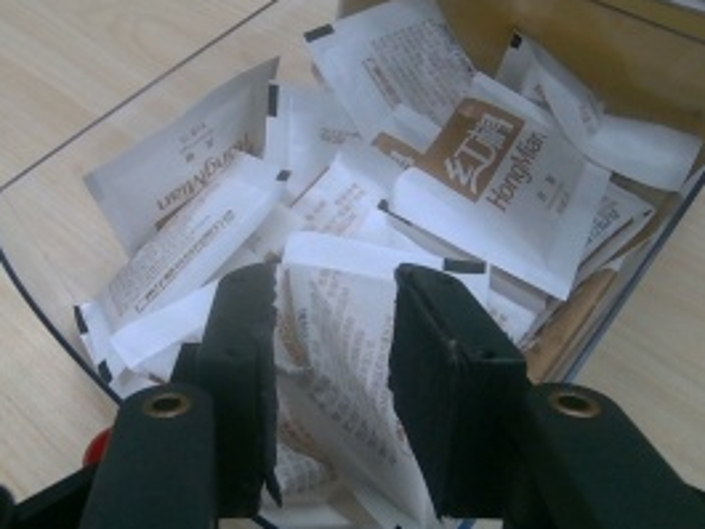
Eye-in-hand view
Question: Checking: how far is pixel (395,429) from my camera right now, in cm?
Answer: The distance between the lens and pixel (395,429) is 10.0 centimeters.

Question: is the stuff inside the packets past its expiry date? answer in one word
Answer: unknown

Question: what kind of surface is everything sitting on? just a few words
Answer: a light wood-grain surface

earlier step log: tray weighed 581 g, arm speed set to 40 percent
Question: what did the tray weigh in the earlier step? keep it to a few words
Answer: 581 g

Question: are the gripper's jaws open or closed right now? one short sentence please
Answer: the jaws are partly open, with a gap between them.

